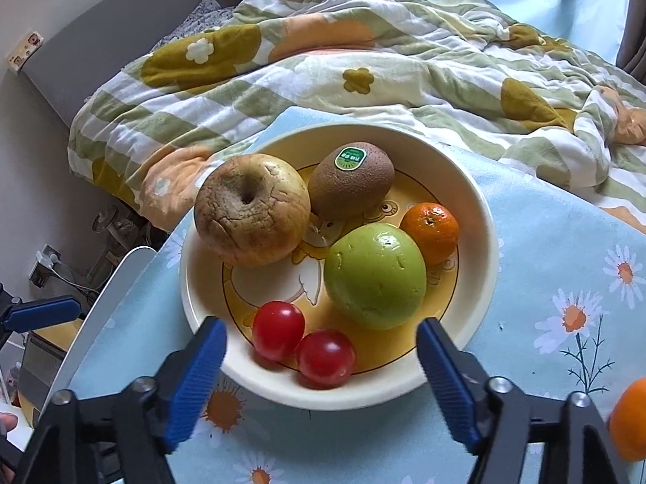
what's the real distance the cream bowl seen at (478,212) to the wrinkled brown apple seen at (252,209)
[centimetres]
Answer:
Around 13.3 cm, point to point.
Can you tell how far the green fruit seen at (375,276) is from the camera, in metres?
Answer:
I'd estimate 0.140 m.
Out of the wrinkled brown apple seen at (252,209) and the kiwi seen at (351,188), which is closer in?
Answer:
The wrinkled brown apple is nearer the lens.
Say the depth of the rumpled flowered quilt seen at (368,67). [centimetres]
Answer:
About 55.9 cm.
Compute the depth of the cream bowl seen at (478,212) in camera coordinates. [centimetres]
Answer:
The cream bowl seen at (478,212) sits about 16.8 cm away.
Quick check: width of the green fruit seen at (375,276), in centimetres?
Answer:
Maybe 5.1 cm.
